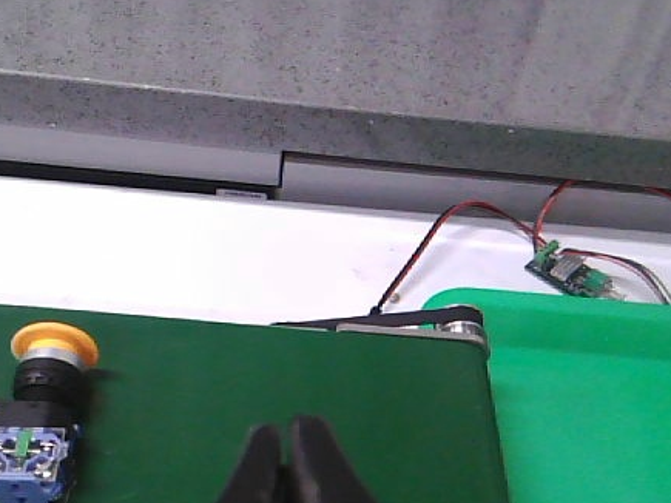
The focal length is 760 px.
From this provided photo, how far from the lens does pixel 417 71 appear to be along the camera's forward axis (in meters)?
0.547

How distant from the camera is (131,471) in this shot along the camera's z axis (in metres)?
0.316

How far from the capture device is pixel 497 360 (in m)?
0.474

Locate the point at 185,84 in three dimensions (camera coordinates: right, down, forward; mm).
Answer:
(-99, -110, 500)

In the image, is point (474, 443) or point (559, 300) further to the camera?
point (559, 300)

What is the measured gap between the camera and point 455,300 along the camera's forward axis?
46.9 cm

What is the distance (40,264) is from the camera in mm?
491

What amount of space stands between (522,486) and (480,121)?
0.759 feet

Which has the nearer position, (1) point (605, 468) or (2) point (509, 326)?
(1) point (605, 468)

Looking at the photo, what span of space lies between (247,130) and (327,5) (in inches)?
6.24

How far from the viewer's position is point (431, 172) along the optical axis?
55.6 cm

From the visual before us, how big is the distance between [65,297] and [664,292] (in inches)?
15.54

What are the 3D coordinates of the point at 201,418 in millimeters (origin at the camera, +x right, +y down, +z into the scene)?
(-61, 76, 341)

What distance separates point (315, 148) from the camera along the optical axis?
0.522 meters

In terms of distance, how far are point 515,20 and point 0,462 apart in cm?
50.9

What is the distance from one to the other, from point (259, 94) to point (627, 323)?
271 millimetres

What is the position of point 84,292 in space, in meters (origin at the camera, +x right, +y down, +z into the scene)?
(-0.161, 0.026, 0.478)

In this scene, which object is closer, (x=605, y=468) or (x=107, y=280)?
(x=605, y=468)

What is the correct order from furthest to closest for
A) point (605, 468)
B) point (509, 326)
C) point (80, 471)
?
point (509, 326) > point (605, 468) > point (80, 471)

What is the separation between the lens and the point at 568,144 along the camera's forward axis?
0.517m

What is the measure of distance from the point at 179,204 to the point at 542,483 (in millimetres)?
308

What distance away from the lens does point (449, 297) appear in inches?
18.58

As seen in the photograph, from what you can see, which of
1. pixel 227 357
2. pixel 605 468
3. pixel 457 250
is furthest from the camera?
pixel 457 250
